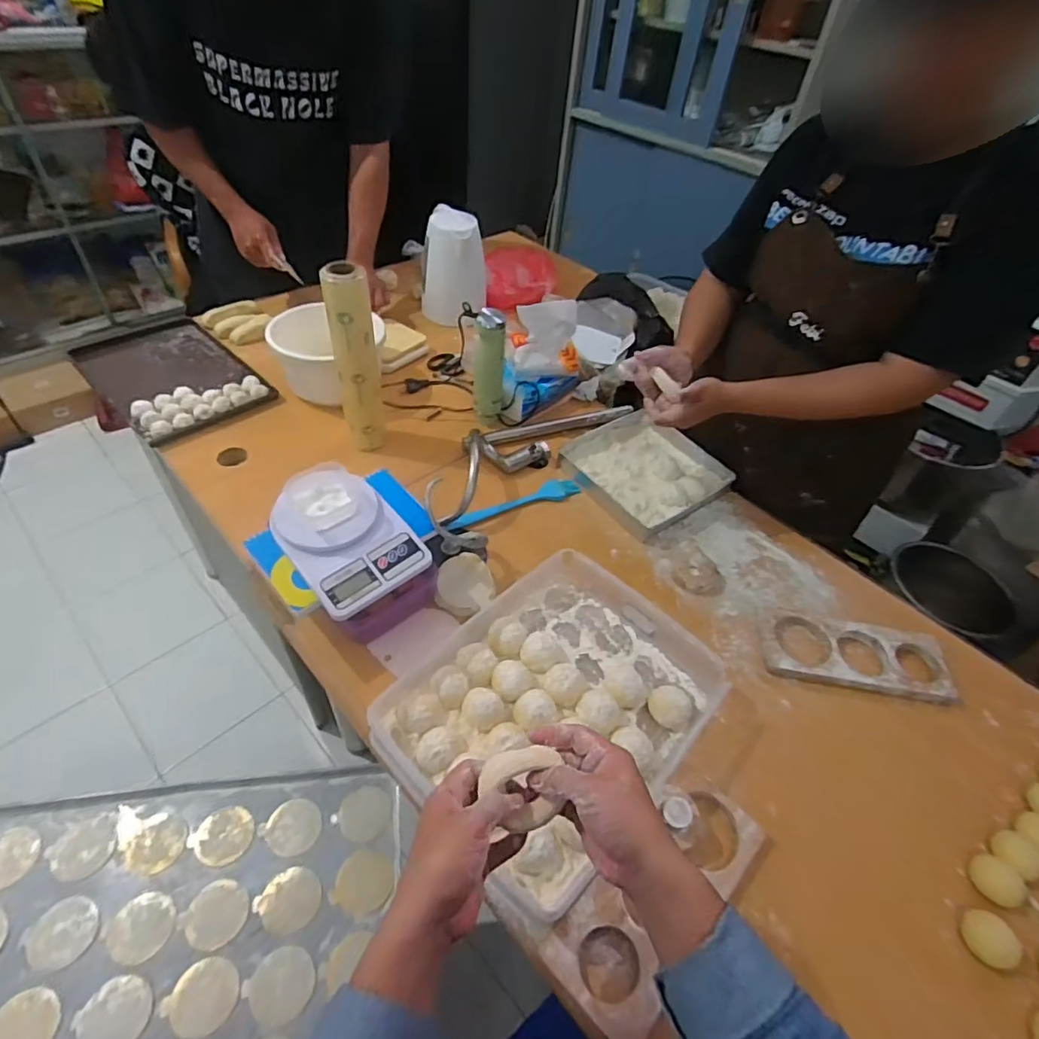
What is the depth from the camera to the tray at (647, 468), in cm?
100.5
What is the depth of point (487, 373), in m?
0.984
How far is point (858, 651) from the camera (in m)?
0.779
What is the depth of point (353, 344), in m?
0.881
